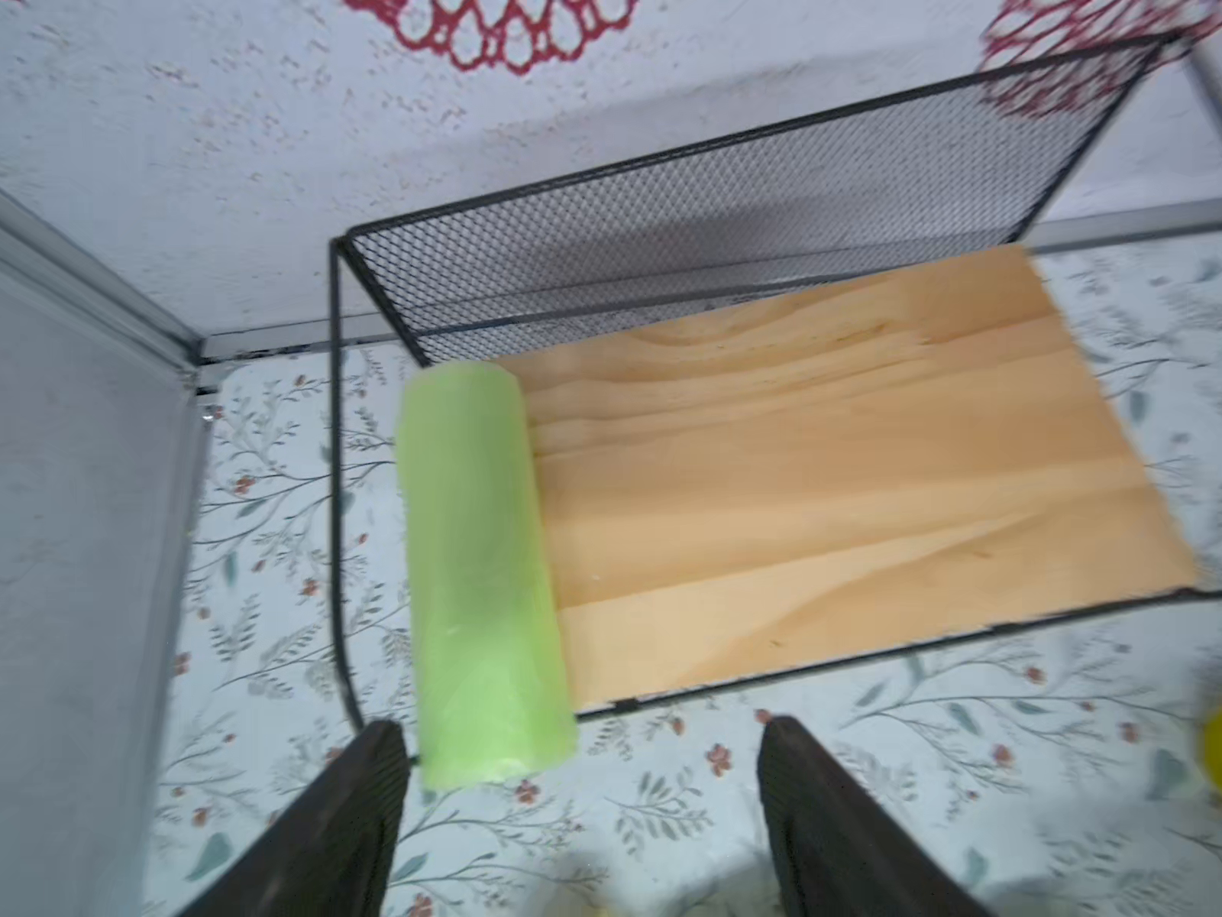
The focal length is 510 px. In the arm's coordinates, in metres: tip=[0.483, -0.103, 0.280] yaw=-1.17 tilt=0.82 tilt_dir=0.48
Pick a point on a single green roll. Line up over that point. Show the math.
Single green roll: pixel (476, 572)
Where the gripper would land: (620, 698)
Gap right in the image ≈ -0.046 m
Gap up in the image ≈ 0.039 m
Image right, in the arm's axes = (cos(yaw), sin(yaw)) = (cos(-1.17), sin(-1.17)) = (0.390, -0.921)
Image up, in the arm's axes = (-sin(yaw), cos(yaw)) = (0.921, 0.390)
Move = gap right × image right + gap up × image up = -0.046 × (0.390, -0.921) + 0.039 × (0.921, 0.390) = (0.018, 0.058) m
Goal = tip + move = (0.483, -0.103) + (0.018, 0.058) = (0.501, -0.045) m
Distance to move = √(0.018² + 0.058²) = 0.061 m
Lined up before moving (within 0.02 m)? 0.061 ≥ 0.02, so no
